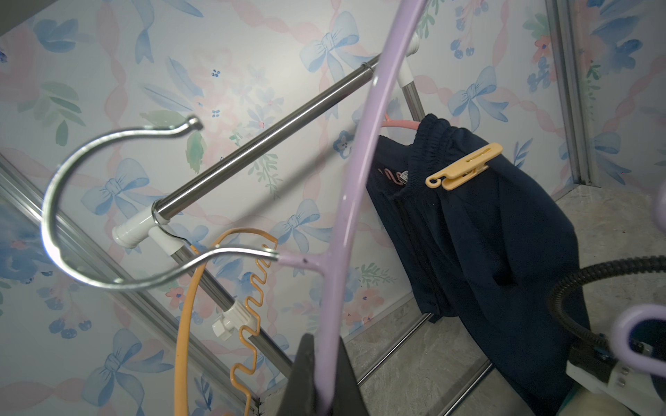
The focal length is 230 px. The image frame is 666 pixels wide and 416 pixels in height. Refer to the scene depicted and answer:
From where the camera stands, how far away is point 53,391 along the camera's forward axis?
1.166 feet

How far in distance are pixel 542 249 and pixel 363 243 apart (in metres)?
0.444

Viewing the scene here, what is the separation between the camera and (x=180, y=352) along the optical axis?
206mm

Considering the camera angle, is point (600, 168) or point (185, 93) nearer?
point (185, 93)

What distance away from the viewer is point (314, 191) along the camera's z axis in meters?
0.594

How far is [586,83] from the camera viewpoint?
0.595 meters

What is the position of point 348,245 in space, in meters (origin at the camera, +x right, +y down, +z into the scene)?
(0.006, 0.009, 0.064)

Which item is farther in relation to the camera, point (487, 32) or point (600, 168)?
point (600, 168)

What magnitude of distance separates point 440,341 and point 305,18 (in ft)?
2.431

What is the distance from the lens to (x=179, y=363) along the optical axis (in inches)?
7.83

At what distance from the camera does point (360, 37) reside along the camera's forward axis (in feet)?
1.711

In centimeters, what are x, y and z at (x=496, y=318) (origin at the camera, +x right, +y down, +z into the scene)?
(25.7, 15.2, 35.4)

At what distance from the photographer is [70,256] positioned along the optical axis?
0.485 m

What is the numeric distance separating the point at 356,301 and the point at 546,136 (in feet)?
2.323

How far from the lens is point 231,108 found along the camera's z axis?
0.512 m

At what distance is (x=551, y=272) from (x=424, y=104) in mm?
467

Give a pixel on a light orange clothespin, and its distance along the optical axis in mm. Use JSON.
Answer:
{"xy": [465, 166], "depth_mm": 220}

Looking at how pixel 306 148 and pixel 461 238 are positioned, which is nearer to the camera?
pixel 461 238
